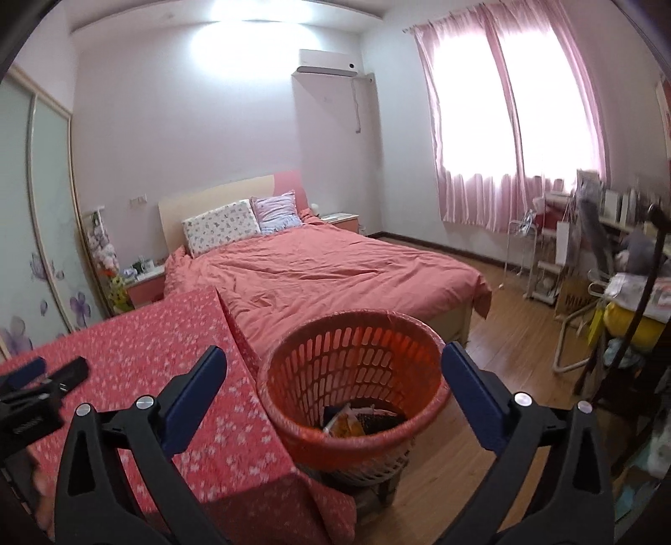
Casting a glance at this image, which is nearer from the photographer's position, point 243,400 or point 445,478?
point 243,400

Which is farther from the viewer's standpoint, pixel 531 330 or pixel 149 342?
pixel 531 330

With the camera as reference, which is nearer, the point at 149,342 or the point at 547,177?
the point at 149,342

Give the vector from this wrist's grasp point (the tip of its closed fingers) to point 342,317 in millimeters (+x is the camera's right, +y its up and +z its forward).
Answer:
(10, -38, 308)

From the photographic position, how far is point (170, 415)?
6.0cm

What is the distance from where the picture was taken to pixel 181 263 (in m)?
1.67

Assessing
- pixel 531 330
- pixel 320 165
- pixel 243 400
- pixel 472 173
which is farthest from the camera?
pixel 320 165

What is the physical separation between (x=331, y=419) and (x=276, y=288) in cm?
78.1

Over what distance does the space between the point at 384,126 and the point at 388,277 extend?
2339mm

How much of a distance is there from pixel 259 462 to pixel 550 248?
193.6 centimetres

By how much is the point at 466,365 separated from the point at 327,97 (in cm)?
304.3

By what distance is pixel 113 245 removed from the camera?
1.66m

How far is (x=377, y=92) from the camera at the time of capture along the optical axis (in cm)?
250.4

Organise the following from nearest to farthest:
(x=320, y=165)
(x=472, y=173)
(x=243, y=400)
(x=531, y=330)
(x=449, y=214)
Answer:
1. (x=243, y=400)
2. (x=531, y=330)
3. (x=472, y=173)
4. (x=449, y=214)
5. (x=320, y=165)

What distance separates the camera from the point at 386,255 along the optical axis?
1339 mm

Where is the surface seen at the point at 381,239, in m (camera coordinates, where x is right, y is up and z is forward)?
(0.574, 0.426, 3.174)

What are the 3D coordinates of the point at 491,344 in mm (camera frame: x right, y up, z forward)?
(833, -380, 1171)

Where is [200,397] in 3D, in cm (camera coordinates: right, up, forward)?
(-5.1, -4.7, 8.0)

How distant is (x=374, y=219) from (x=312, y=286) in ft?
7.29

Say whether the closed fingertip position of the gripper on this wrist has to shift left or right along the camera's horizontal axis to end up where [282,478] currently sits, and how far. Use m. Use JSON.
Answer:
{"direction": "left", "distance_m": 0.048}

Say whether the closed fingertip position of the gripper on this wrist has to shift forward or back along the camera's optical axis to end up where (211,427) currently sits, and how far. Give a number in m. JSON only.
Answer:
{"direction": "forward", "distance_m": 0.093}

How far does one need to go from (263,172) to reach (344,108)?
4.007ft

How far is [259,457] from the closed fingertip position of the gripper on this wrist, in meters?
0.17

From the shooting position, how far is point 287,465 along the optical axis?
18.4 centimetres

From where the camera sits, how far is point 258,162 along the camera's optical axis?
2227 mm

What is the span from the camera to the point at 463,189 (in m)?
2.05

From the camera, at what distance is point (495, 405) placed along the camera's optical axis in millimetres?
64
